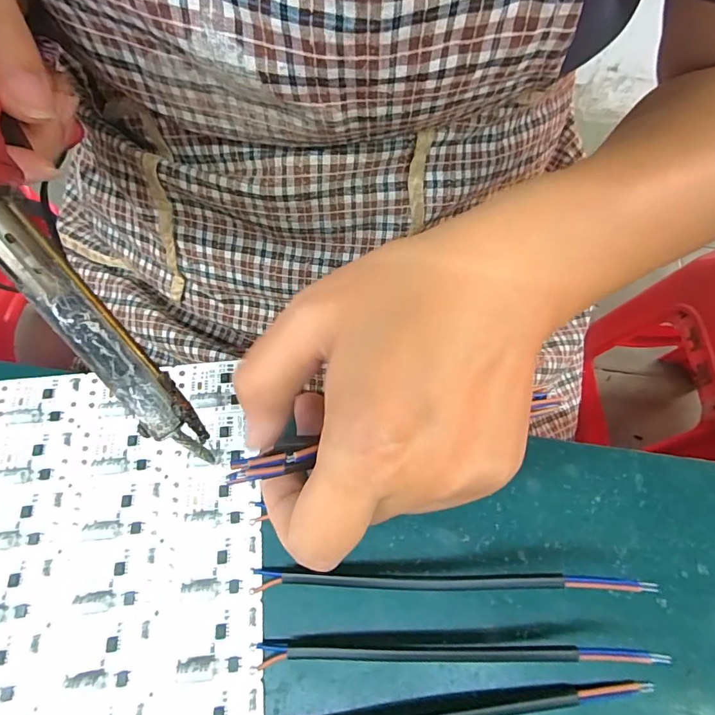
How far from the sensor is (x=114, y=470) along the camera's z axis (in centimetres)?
18.0

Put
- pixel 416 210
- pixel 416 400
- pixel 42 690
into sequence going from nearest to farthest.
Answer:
1. pixel 416 400
2. pixel 42 690
3. pixel 416 210

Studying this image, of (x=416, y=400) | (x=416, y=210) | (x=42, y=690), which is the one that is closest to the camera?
(x=416, y=400)

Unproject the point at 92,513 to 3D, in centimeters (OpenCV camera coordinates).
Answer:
(-11.0, 6.5, 17.4)

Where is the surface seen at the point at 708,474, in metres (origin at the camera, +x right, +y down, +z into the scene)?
(0.154, 0.051, 0.185)

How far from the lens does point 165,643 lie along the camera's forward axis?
0.16 meters

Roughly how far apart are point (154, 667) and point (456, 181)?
0.852 feet

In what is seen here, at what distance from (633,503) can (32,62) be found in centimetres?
28.7

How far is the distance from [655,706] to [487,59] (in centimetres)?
23.9

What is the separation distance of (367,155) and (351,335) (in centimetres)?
12.3

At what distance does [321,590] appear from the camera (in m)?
0.17

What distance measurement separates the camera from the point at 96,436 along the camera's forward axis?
187 mm

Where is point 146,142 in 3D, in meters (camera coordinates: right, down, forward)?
(-0.116, -0.118, 0.232)

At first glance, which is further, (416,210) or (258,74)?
(416,210)

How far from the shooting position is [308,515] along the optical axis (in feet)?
0.41

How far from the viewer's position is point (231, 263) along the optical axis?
25.4 cm

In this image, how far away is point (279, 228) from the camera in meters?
0.23

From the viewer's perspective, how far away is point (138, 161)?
0.736 ft

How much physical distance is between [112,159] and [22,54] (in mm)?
90

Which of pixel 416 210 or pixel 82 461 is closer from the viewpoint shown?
pixel 82 461

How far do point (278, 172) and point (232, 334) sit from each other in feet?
0.43

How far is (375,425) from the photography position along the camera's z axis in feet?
0.38
